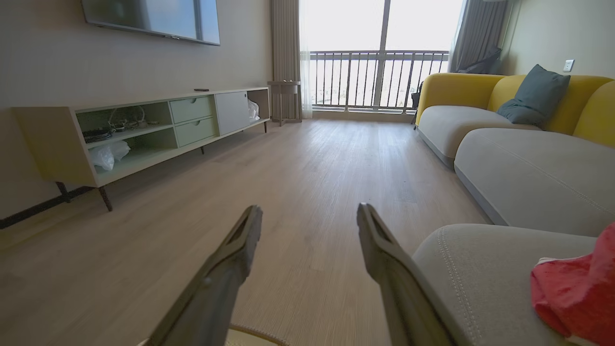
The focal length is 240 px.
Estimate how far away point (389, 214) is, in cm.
111.6
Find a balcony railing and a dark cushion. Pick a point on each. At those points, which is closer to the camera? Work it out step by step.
Balcony railing: at (366, 80), depth ≈ 331.9 cm
Dark cushion: at (528, 109), depth ≈ 138.7 cm
Compare the depths: 138.7 < 331.9
Closer to the camera: dark cushion
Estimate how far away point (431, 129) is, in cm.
196.9
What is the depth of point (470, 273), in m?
0.354
